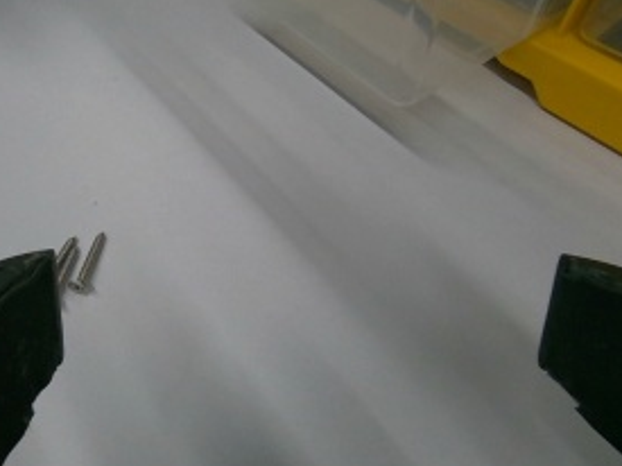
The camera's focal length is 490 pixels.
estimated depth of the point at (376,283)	0.167 m.
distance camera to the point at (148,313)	0.155 m.
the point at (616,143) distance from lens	0.205 m.
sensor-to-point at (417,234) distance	0.180 m.
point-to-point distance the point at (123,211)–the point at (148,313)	0.044 m.
